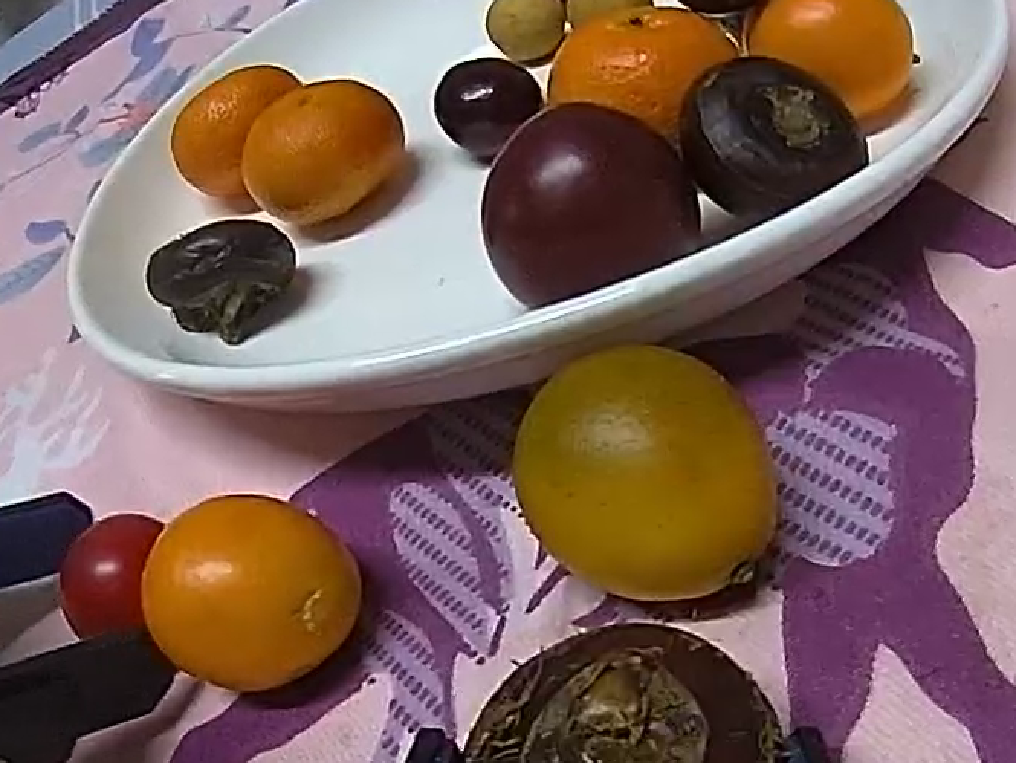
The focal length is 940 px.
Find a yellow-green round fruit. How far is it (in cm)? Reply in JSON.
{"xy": [645, 479], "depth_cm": 13.0}
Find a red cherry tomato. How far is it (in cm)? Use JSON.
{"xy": [101, 561], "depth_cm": 15.7}
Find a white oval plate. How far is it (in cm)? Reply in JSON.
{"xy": [399, 314], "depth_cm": 20.2}
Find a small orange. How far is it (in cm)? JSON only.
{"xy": [213, 127], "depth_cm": 23.0}
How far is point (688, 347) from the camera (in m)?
0.176
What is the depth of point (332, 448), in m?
0.188
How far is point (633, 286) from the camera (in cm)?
14.1
